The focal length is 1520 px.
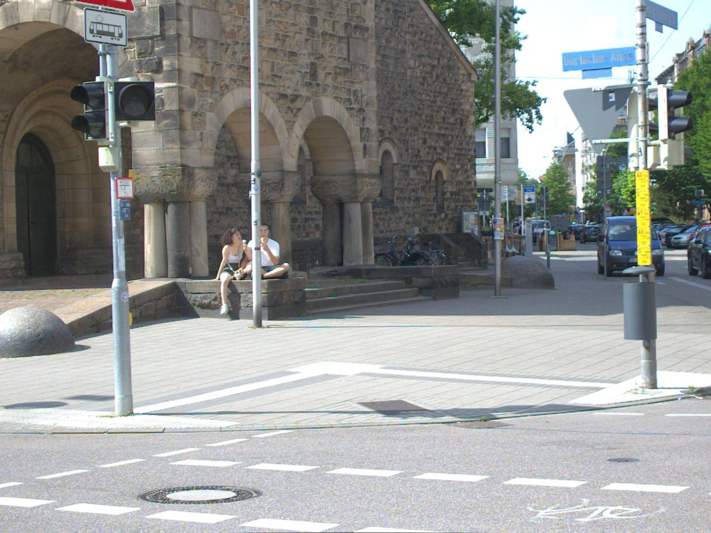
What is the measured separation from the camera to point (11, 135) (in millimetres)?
29221

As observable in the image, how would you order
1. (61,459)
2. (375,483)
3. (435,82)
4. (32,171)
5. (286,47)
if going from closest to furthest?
(375,483) → (61,459) → (286,47) → (32,171) → (435,82)

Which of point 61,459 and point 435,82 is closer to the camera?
point 61,459

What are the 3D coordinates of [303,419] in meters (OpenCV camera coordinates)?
(-0.48, 1.40, 14.04)

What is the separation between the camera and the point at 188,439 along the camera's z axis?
41.4 feet

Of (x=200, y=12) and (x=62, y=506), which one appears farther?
(x=200, y=12)

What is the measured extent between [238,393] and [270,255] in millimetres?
7245

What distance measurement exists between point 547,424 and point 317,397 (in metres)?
2.76

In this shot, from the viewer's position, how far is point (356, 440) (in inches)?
487

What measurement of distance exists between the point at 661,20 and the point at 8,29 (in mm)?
14540

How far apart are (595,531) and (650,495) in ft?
4.11

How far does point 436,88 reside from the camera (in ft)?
168

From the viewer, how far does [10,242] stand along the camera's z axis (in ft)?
95.7

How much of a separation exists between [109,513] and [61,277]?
71.5 ft

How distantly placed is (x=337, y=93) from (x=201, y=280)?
5802 mm

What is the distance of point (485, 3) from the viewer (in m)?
73.2

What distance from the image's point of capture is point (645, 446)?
1157 cm

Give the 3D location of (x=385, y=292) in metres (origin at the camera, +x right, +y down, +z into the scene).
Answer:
(0.55, 0.46, 27.97)

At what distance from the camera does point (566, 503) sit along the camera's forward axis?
903cm

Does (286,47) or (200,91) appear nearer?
(200,91)

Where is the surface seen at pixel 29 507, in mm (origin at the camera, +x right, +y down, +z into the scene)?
(-1967, 1444, 9173)

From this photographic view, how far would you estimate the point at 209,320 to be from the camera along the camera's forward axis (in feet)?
78.0

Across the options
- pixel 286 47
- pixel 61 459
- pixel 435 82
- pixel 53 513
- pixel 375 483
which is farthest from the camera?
pixel 435 82
